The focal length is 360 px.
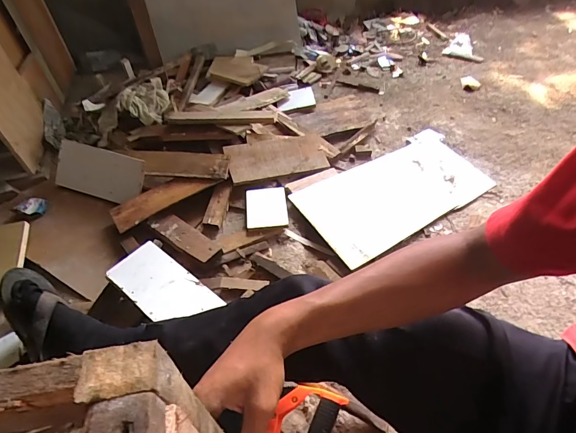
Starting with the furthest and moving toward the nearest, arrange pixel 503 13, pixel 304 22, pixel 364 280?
1. pixel 503 13
2. pixel 304 22
3. pixel 364 280

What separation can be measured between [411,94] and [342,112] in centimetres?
32.1

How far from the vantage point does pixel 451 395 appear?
39.2 centimetres

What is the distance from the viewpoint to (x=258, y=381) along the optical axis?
0.316 m

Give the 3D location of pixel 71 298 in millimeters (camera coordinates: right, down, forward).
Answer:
(-488, 185, 818)

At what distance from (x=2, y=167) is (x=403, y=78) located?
4.699 feet

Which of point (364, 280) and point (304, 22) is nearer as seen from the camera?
point (364, 280)

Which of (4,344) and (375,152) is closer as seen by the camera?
(4,344)

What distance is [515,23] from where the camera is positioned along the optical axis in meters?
1.742

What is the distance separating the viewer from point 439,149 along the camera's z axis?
1145 mm

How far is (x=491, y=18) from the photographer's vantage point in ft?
5.857

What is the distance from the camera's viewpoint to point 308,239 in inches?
36.48

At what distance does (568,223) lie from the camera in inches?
11.58

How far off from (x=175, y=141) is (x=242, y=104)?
0.254 metres

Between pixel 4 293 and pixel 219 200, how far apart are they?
48.9 centimetres

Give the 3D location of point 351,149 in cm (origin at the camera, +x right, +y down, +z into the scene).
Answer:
(20.1, -21.4, 115.5)

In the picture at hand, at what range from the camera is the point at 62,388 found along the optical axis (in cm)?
15.3

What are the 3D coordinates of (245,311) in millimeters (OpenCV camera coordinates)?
(-65, 147, 561)

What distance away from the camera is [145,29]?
4.086ft

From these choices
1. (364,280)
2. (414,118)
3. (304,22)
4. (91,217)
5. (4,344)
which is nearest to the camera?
(364,280)

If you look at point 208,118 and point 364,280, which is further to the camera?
point 208,118

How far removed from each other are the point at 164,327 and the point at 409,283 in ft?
1.456

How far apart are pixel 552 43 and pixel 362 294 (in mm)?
1826
